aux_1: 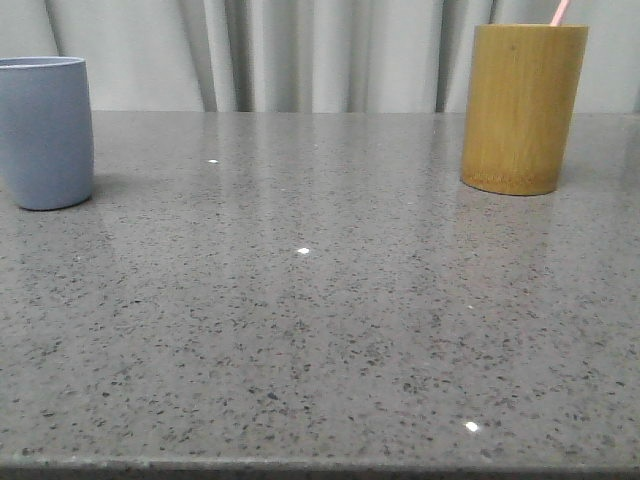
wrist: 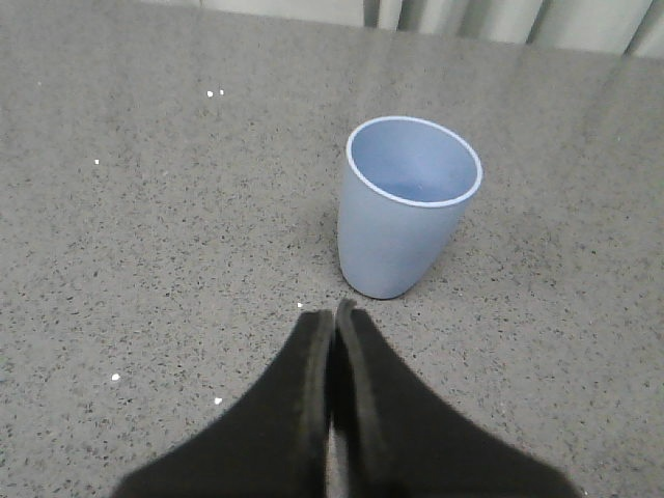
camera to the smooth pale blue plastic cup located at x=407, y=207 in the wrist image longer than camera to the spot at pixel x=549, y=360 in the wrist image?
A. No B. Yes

A

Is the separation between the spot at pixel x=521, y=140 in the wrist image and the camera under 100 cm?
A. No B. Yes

B

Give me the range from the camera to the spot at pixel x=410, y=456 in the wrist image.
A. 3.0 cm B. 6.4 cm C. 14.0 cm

B

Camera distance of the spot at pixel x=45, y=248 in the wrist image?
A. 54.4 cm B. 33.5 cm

B

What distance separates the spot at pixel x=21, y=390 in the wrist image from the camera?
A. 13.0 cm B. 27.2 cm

B

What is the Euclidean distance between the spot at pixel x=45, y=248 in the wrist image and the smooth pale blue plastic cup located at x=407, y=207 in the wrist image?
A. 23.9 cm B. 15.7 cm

A

